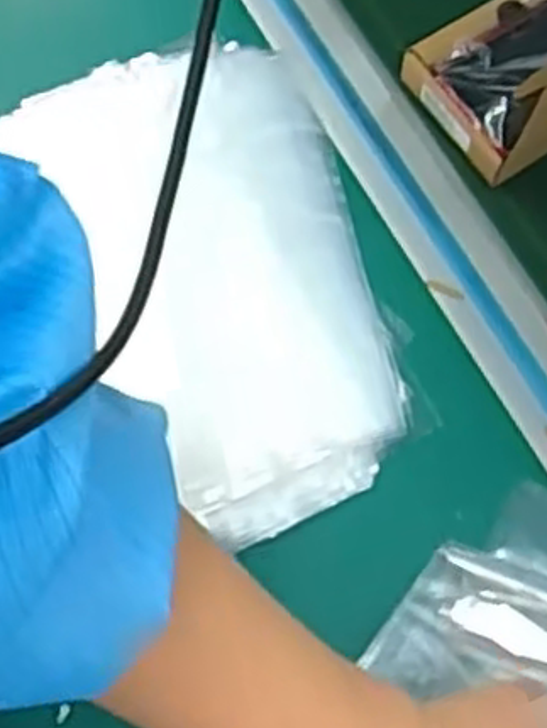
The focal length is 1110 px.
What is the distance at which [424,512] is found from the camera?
489mm

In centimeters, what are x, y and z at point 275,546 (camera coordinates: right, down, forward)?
(0.1, 7.6, 48.7)

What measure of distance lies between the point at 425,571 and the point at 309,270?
0.477 feet

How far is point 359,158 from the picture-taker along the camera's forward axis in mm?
542

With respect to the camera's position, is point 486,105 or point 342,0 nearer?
point 486,105

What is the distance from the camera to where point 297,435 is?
49.7 centimetres

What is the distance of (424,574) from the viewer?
483mm

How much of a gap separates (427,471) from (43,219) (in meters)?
0.236

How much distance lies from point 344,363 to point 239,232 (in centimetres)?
8.0

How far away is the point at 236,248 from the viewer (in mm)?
522

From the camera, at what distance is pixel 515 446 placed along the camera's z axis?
1.638 ft

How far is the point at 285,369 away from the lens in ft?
1.661

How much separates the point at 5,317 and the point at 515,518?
267 mm

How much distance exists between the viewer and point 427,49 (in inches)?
21.32

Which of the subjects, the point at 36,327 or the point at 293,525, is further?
the point at 293,525

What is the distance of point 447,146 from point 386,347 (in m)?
0.116

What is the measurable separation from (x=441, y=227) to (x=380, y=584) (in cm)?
17.3

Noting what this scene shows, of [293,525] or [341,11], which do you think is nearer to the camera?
[293,525]

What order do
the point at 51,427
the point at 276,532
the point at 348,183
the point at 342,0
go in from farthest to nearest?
the point at 342,0, the point at 348,183, the point at 276,532, the point at 51,427

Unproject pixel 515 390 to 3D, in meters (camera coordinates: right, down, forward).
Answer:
(0.112, 0.012, 0.514)

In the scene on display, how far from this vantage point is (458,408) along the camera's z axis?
50.4 cm

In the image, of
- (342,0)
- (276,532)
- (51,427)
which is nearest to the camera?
(51,427)

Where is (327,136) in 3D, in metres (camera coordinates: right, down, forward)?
(0.026, -0.112, 0.542)
